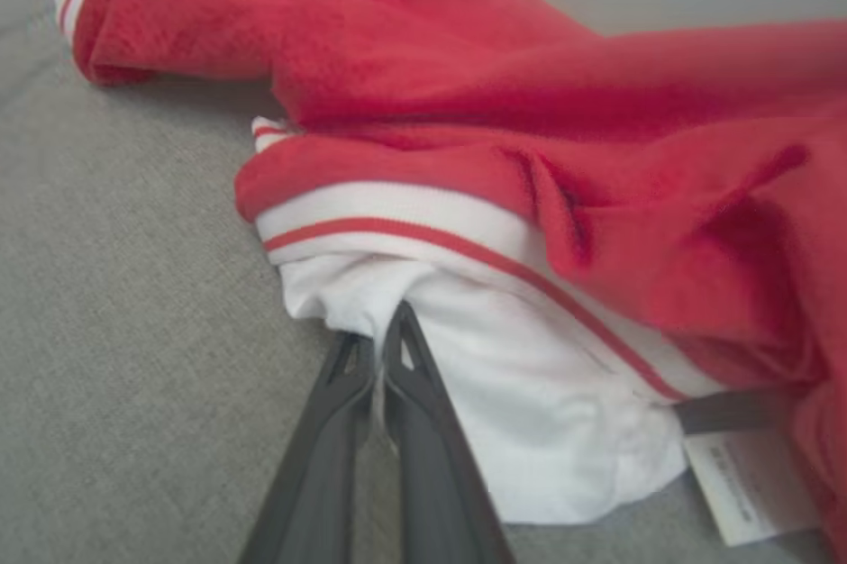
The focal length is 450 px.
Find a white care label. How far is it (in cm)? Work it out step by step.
Pixel: (743, 466)
Edge pixels: (707, 500), (793, 463)
Apparent size = √((793 - 707)² + (500 - 463)²) = 94 px
True size ≈ 2.2 cm
Distance = focal length × true size / apparent size = 450 × 2.2 / 94 = 10.5 cm
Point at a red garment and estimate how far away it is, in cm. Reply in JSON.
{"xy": [719, 159], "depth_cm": 9.1}
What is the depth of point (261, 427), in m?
0.125
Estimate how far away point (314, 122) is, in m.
0.135
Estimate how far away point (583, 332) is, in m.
0.105
